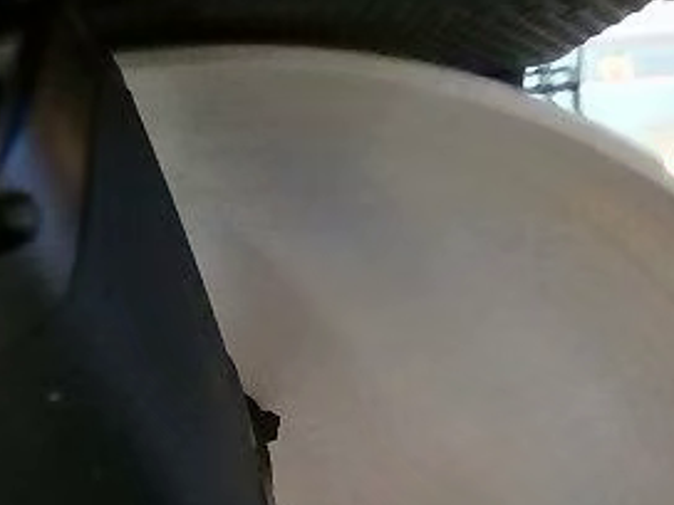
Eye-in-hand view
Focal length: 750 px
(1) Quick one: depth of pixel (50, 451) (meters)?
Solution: Roughly 0.060 meters from the viewpoint.
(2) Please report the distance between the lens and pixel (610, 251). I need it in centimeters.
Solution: Looks like 13.1 centimeters.
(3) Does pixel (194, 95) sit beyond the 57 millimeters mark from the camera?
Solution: Yes.
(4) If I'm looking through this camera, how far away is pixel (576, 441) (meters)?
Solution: It's roughly 0.152 meters from the lens.
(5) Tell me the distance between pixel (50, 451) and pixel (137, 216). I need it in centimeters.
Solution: Close to 2.2 centimeters.
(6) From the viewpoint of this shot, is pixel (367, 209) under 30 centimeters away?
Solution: Yes.
